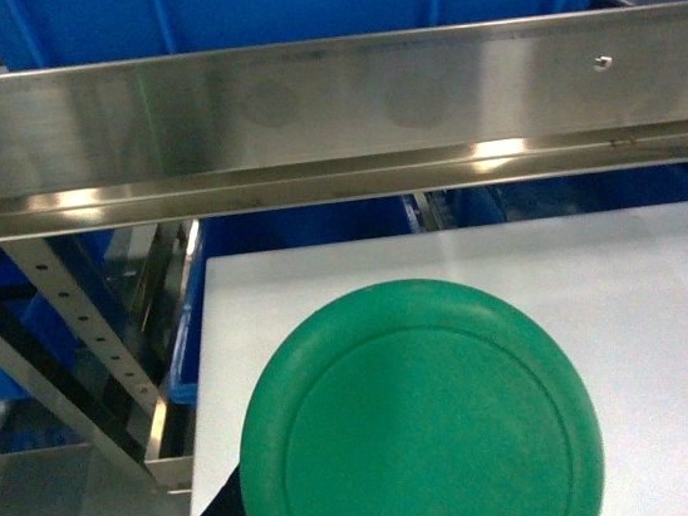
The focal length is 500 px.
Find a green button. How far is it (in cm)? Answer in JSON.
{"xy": [423, 431], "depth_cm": 6.4}
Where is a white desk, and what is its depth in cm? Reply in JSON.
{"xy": [628, 299], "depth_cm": 36.5}
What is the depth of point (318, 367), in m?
0.062
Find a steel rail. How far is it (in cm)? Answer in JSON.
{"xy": [303, 112], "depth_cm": 26.3}
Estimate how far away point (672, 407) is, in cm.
31.6
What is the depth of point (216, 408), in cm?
33.0
